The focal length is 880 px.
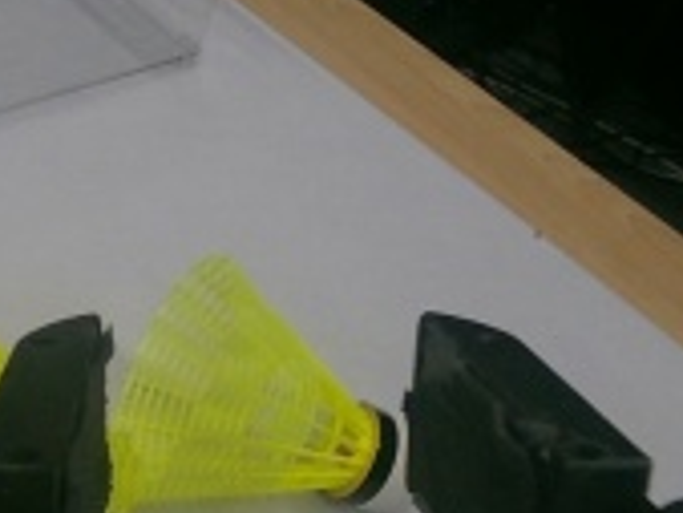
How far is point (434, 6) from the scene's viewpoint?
1.589 meters

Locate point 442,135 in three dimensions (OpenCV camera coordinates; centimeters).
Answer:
(4.3, -5.4, 42.0)

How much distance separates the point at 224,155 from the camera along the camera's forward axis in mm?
327

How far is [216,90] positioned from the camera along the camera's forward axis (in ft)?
1.159

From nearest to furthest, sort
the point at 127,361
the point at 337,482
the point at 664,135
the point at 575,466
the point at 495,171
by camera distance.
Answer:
the point at 575,466
the point at 337,482
the point at 127,361
the point at 495,171
the point at 664,135

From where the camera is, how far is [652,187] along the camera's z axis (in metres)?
1.743

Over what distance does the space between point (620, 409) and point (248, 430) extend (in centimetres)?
14.5

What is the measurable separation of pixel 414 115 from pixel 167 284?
0.188 m

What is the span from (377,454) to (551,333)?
116 millimetres

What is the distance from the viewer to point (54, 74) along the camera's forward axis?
1.005 feet

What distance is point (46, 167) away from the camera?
0.290 metres

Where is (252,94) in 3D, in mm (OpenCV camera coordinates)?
(-37, -65, 360)

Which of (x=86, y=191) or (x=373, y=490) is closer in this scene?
(x=373, y=490)

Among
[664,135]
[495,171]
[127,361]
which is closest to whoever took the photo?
[127,361]

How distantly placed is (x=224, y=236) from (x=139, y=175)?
0.038 meters

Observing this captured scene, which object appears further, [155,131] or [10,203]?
[155,131]

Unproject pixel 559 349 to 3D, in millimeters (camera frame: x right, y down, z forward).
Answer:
(72, 32, 314)

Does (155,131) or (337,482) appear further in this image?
(155,131)

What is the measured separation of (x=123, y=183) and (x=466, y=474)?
0.233 metres

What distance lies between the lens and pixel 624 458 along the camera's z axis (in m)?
0.073

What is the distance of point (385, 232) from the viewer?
0.326 metres

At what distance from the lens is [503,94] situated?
177.4cm

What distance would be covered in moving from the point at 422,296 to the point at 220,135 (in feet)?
0.320
